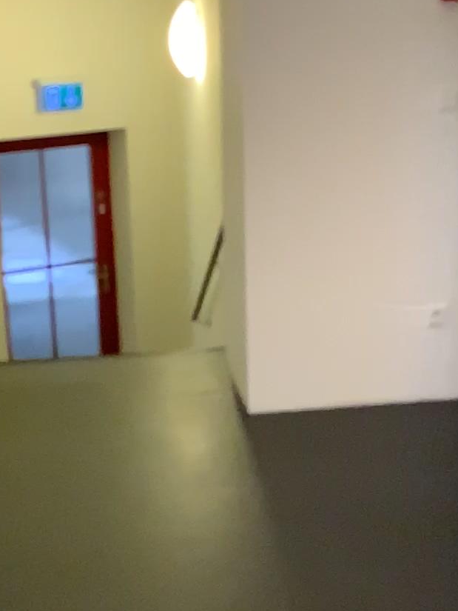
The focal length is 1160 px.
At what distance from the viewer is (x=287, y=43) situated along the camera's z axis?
13.6 feet

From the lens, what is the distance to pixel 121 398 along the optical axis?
4714 mm

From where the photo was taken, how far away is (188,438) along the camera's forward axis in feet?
13.9

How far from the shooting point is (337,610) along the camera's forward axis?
3034mm

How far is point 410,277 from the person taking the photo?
444 centimetres

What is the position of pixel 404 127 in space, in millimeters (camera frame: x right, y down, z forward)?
(630, -640, 4275)

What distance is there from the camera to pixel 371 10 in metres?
4.15

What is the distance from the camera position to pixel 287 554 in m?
3.34

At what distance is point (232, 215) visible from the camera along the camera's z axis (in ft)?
14.2

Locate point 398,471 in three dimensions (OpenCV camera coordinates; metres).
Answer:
(0.57, 0.56, 3.91)

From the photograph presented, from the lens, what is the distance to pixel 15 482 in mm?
3857
